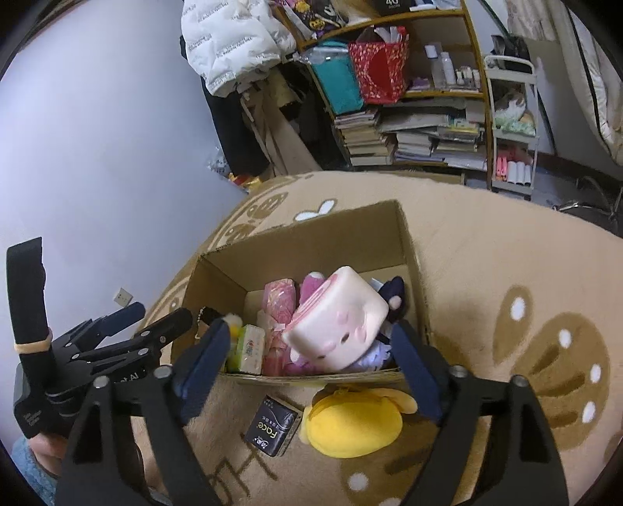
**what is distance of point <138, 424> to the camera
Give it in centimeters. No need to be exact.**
The z-distance from the camera to point <138, 424> is 28 cm.

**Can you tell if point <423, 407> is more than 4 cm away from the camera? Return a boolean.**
True

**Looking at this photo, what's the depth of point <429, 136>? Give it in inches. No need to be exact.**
The range from the camera to point <429, 136> is 32 in.

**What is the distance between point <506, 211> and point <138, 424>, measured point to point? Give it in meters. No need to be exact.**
Between point <506, 211> and point <138, 424>, the distance is 0.74 m.

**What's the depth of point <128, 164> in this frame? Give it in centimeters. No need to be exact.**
Point <128, 164> sits 86 cm from the camera.

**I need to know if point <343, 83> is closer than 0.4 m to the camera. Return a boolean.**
False

